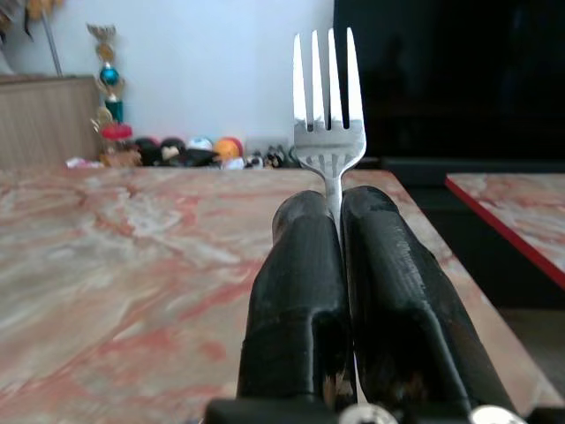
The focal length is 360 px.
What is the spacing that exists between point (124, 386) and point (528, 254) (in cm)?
47.9

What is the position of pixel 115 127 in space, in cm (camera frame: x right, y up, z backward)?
(-54.7, 26.8, -113.4)

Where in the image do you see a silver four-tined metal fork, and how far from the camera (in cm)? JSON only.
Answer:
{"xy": [330, 142], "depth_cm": 11.6}

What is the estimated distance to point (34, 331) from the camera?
0.309 m

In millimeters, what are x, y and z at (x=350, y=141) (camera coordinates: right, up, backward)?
(22, 22, -115)

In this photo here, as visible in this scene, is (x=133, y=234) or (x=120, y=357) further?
(x=133, y=234)

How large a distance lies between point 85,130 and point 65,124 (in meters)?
0.094

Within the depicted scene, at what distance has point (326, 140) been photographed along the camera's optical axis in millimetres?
116

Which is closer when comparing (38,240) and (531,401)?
(531,401)

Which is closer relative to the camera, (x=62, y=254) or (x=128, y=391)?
(x=128, y=391)

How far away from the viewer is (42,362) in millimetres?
278

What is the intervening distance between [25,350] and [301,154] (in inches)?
12.29

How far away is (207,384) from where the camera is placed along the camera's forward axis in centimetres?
25.9

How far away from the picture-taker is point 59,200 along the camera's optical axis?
59.9 centimetres

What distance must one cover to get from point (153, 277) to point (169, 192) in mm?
277

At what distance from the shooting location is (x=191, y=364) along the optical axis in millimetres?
276

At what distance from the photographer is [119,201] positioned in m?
0.589

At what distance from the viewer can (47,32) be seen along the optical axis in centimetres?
114.1
